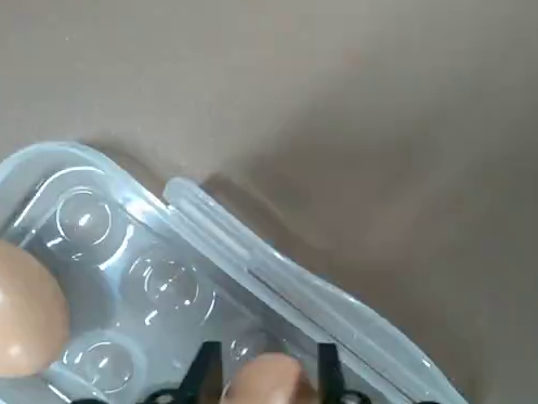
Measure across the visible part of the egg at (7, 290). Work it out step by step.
Real size ≈ 4.9 cm
Edge pixels: (7, 243), (7, 377)
Size in pixels = 377 − 243 = 134 px
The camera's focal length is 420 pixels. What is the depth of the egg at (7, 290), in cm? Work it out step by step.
Distance from the camera = focal length × real size ÷ size in pixels = 420 × 4.9 ÷ 134 = 15.4 cm
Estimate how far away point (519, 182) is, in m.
0.183
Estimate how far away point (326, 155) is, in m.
0.181
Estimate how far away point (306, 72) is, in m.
0.177
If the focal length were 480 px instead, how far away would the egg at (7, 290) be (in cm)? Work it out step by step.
Distance from the camera = focal length × real size ÷ size in pixels = 480 × 4.9 ÷ 134 = 17.6 cm
